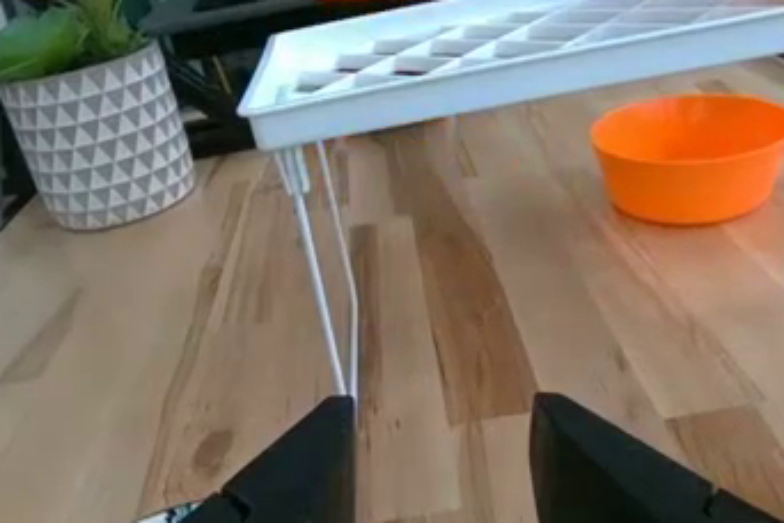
Rotate the picture 90 degrees anticlockwise: which edge, bottom or top, is the potted green plant now closer to?
(1) bottom
(2) top
1
Taking x to grow rightward, would the offset dx = x_object - x_centre for the potted green plant be positive or negative?
(1) negative
(2) positive
1
